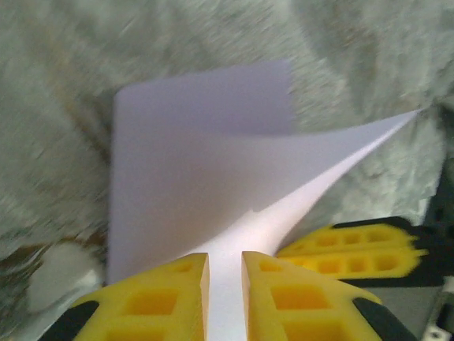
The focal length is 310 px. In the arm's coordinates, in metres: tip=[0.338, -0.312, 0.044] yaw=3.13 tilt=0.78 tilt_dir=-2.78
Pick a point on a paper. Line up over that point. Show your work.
Paper: at (216, 177)
Spot straight below the gripper: (174, 239)
Offset right in the picture ≈ 0.020 m
Offset up in the picture ≈ 0.020 m
Picture right, in the arm's axes = (cos(yaw), sin(yaw)) = (cos(3.13), sin(3.13)) = (-1.000, 0.012)
Picture up, in the arm's axes = (-sin(yaw), cos(yaw)) = (-0.012, -1.000)
Move = offset right × picture right + offset up × picture up = 0.020 × (-1.000, 0.012) + 0.020 × (-0.012, -1.000) = (-0.020, -0.020) m
Goal = tip + move = (0.338, -0.312) + (-0.020, -0.020) = (0.318, -0.332) m
Length of the move = √((-0.020)² + (-0.020)²) = 0.028 m
Already lined up (within 0.02 m)? 0.028 ≥ 0.02, so no
